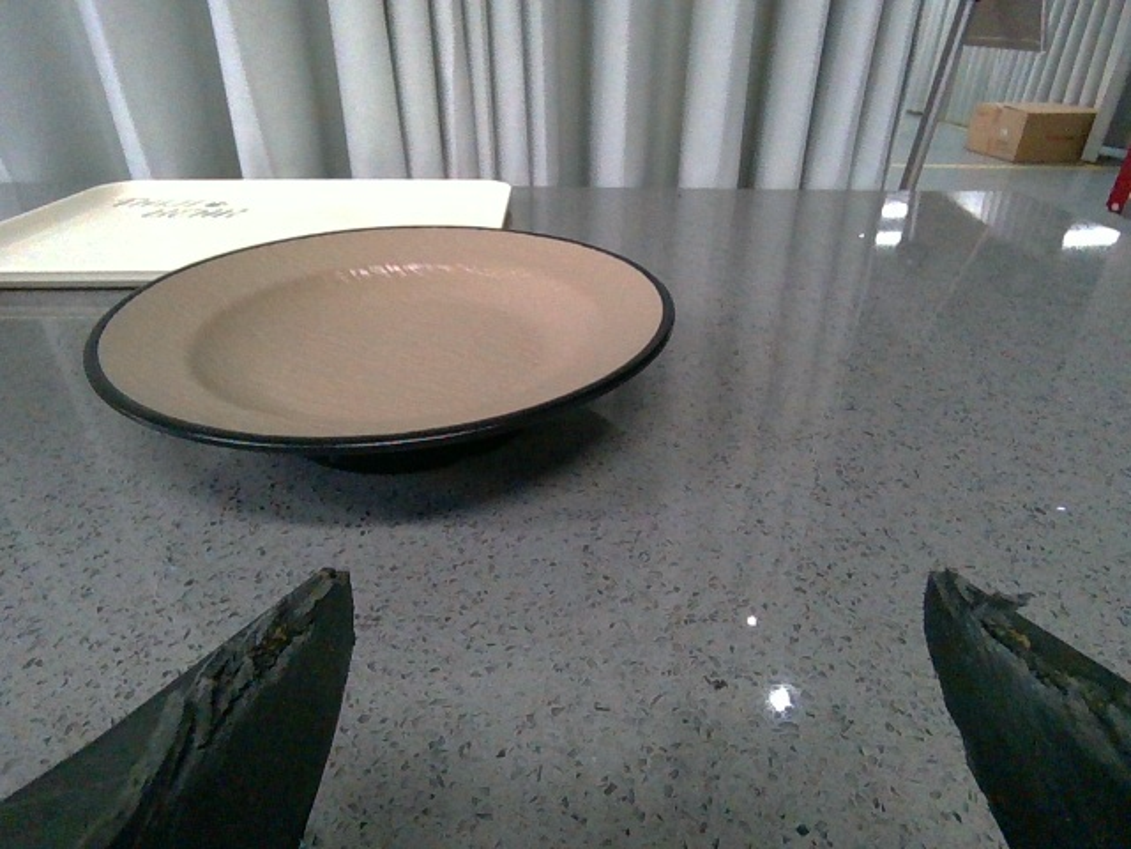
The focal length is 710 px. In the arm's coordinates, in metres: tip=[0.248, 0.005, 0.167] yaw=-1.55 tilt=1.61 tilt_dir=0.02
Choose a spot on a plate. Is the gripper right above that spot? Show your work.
Plate: pixel (380, 326)
Going straight down, the gripper lands: below the picture
Offset right in the picture ≈ -0.099 m
Offset up in the picture ≈ 0.243 m
Picture right, in the arm's axes = (cos(yaw), sin(yaw)) = (cos(-1.55), sin(-1.55)) = (0.021, -1.000)
Picture up, in the arm's axes = (-sin(yaw), cos(yaw)) = (1.000, 0.021)
Move = offset right · picture right + offset up · picture up = -0.099 · (0.021, -1.000) + 0.243 · (1.000, 0.021) = (0.241, 0.104) m
New position = tip + move = (0.248, 0.005) + (0.241, 0.104) = (0.489, 0.109) m
Length of the move = √(0.241² + 0.104²) = 0.262 m
Lined up (within 0.02 m)? 0.262 ≥ 0.02, so no
